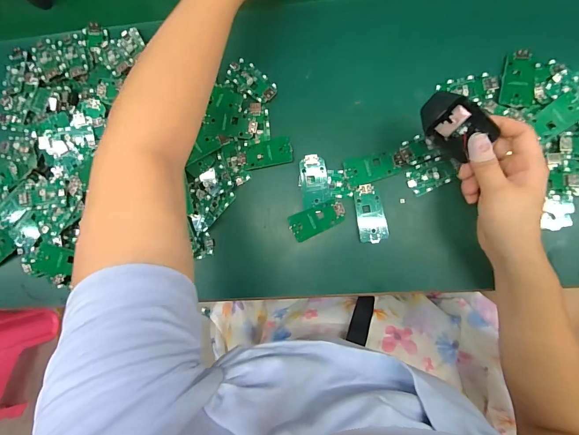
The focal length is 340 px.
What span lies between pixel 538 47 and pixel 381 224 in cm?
45.8

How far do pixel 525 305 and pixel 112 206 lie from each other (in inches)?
14.19

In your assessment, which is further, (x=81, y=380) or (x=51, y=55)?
(x=51, y=55)

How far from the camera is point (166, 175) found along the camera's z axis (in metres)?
0.271

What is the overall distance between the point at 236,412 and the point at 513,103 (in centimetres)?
39.4

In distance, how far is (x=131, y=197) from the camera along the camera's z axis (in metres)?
0.253

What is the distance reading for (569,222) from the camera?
34.6cm

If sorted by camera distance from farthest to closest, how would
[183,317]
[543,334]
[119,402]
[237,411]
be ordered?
[543,334]
[183,317]
[237,411]
[119,402]

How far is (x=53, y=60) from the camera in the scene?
416 mm

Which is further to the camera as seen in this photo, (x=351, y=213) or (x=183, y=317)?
(x=351, y=213)

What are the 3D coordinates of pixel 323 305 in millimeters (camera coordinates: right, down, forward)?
(44, 112, 431)

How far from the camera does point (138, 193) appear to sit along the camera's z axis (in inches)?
10.10

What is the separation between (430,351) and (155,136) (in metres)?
0.369

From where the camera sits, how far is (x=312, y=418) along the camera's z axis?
210mm

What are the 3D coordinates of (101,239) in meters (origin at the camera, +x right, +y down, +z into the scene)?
(-0.133, 0.015, 0.238)

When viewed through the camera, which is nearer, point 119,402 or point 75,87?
point 119,402

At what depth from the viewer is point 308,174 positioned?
0.379 metres

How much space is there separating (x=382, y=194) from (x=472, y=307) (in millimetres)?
248

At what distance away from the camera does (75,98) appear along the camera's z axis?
40.3 centimetres

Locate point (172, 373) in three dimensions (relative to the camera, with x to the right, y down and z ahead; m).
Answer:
(-0.063, 0.084, 0.181)

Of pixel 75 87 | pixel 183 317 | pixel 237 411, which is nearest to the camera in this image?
pixel 237 411

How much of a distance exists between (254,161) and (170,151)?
0.130 meters

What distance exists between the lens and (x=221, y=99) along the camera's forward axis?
39.7cm
